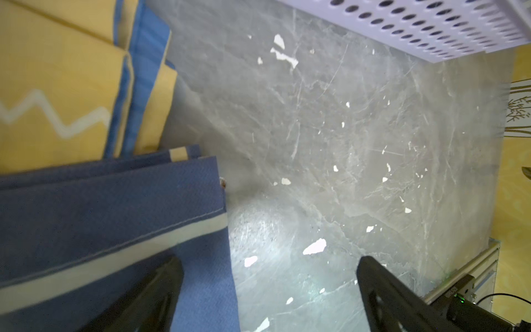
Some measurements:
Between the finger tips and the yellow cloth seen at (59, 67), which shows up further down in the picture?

the finger tips

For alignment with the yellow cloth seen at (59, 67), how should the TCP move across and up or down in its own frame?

0.075 m to the left, then 0.086 m up

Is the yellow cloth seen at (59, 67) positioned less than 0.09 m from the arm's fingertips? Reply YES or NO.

NO

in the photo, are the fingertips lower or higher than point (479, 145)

lower

